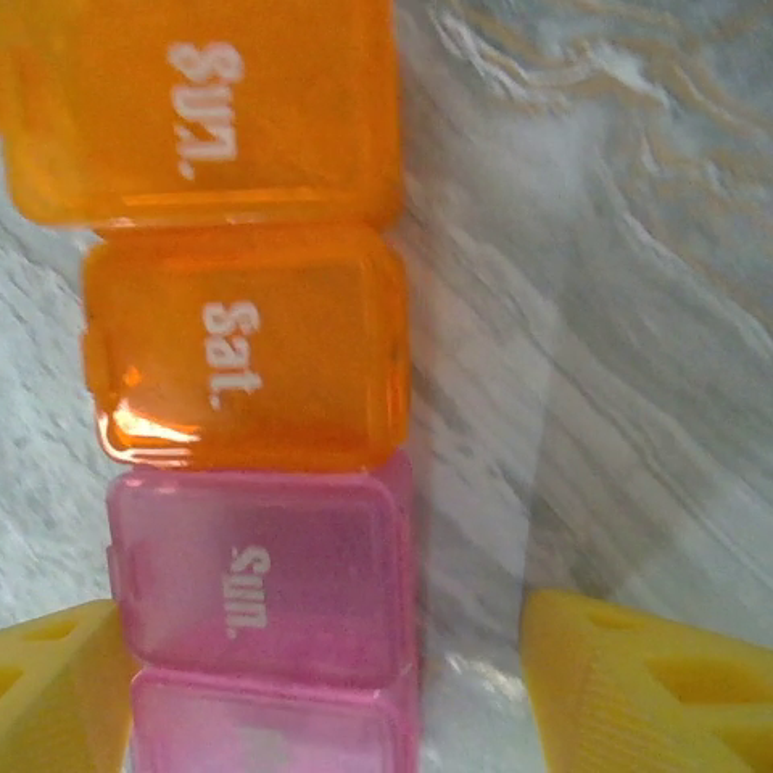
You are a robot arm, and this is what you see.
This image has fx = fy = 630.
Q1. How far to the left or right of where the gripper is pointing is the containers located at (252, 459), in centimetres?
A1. left: 1.0 cm

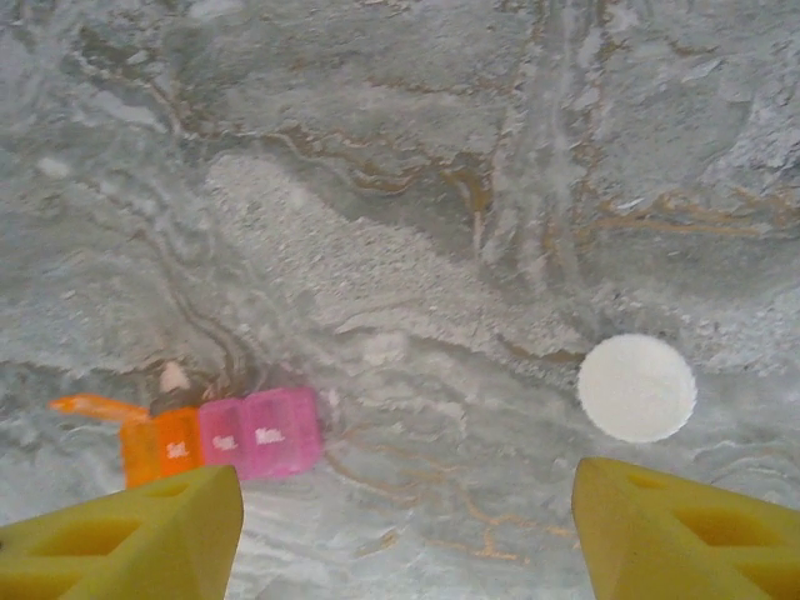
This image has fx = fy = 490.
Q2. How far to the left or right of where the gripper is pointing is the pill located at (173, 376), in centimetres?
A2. left: 13.3 cm

